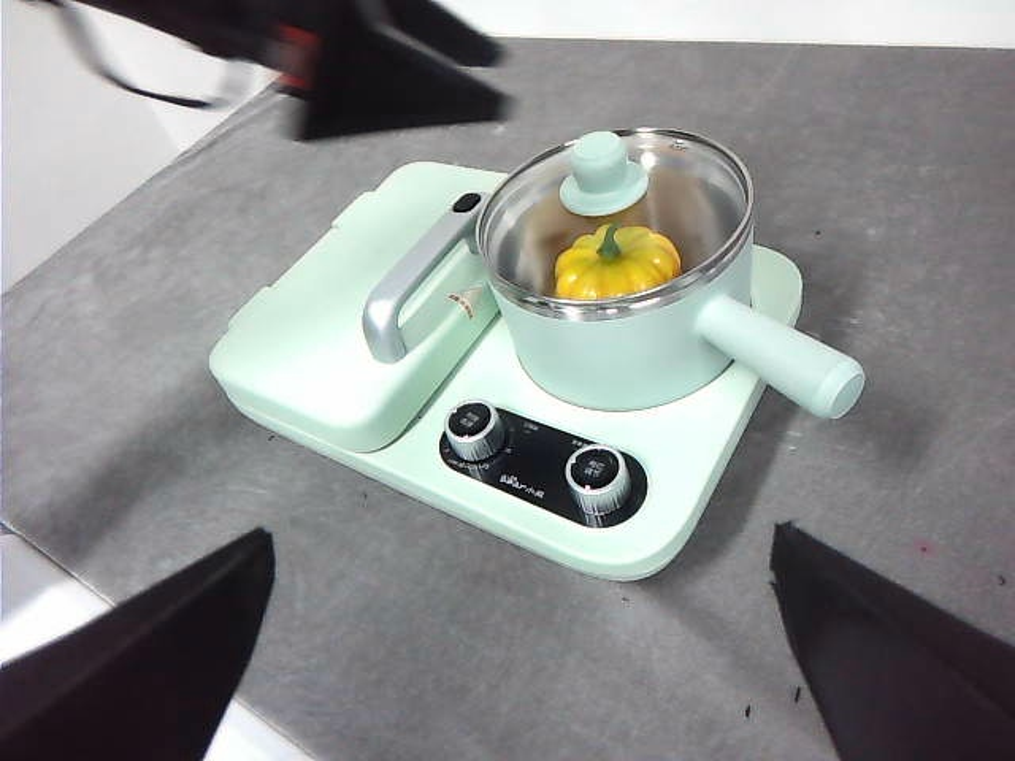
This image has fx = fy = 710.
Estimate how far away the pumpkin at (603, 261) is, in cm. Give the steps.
True size ≈ 7.6 cm
Endpoints: (557, 261), (679, 261)
Apparent size = 679 - 557 = 122 px
Depth = focal length * true size / apparent size = 710 * 7.6 / 122 = 44.2 cm
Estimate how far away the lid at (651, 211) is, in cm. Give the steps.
True size ≈ 15.3 cm
Endpoints: (486, 258), (750, 184)
Apparent size = sqrt((750 - 486)^2 + (258 - 184)^2) = 274 px
Depth = focal length * true size / apparent size = 710 * 15.3 / 274 = 39.6 cm
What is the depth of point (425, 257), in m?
0.459
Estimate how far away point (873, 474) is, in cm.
42.0
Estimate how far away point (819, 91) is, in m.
0.679
